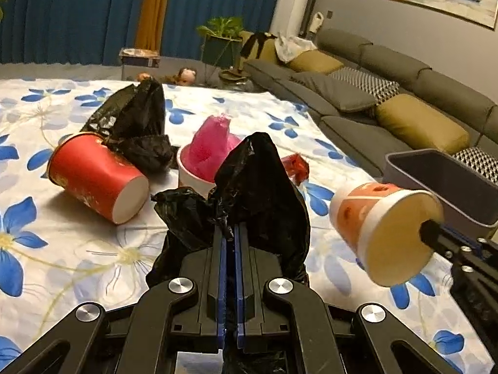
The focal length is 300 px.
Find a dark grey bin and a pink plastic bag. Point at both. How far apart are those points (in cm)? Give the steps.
Dark grey bin: at (476, 206), depth ≈ 44.5 cm
Pink plastic bag: at (213, 142), depth ≈ 21.8 cm
Offset across the image ≈ 52.7 cm
Depth offset = 44.5 − 21.8 = 22.7 cm
Total distance = √(offset across the image² + depth offset²) = √(52.7² + 22.7²) = 57.4 cm
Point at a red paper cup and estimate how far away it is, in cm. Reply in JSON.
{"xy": [83, 167], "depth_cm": 24.5}
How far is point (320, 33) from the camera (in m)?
2.946
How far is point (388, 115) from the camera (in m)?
1.794
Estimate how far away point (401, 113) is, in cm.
171.3
